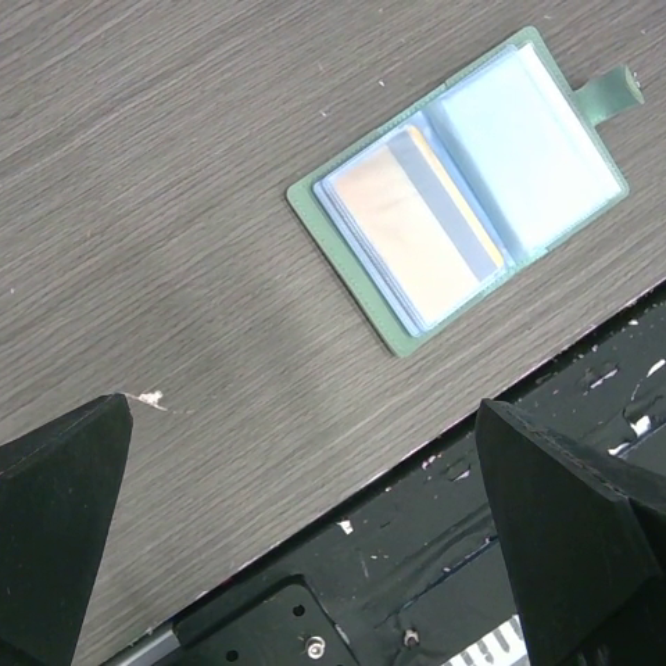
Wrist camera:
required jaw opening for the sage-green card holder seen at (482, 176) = 10.1 centimetres
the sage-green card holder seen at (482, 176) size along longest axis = 17.9 centimetres
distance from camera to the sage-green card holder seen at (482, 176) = 30.4 centimetres
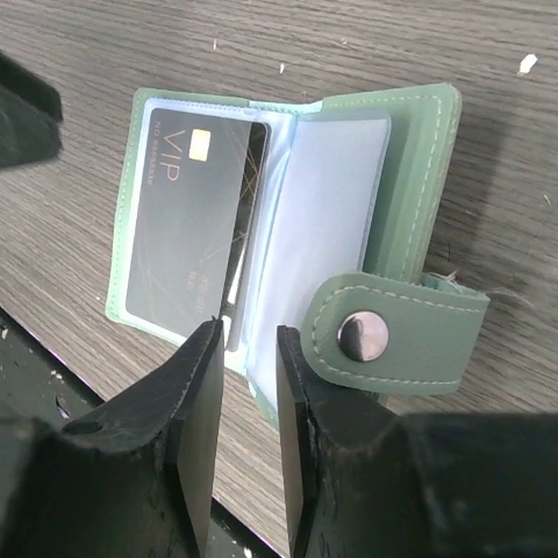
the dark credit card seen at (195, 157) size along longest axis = 8.4 centimetres
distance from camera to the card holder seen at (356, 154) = 12.5 centimetres
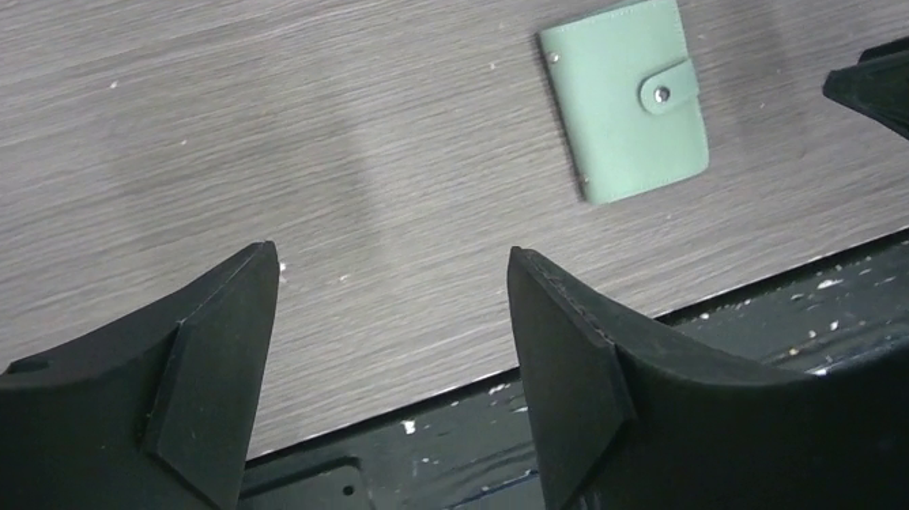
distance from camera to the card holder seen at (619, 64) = 32.8 centimetres
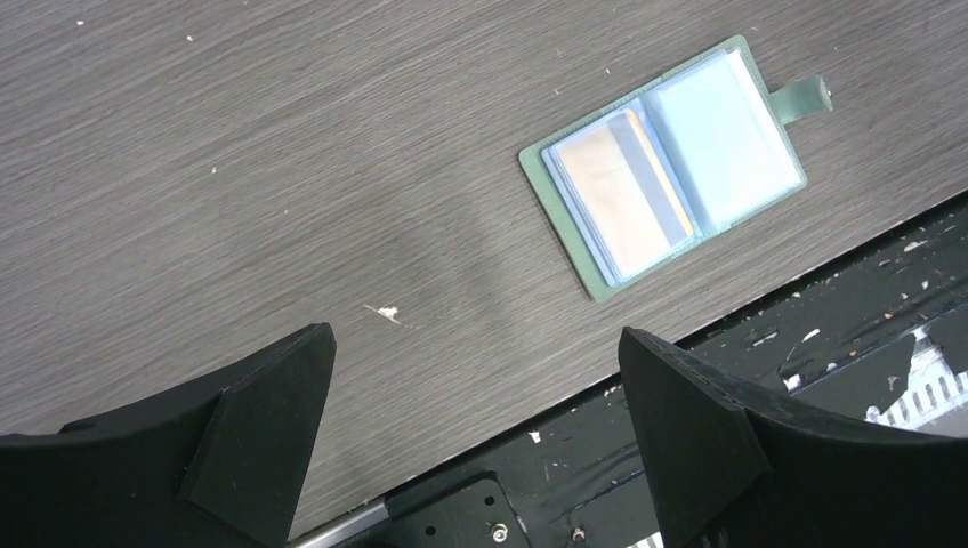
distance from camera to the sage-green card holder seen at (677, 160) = 29.1 centimetres
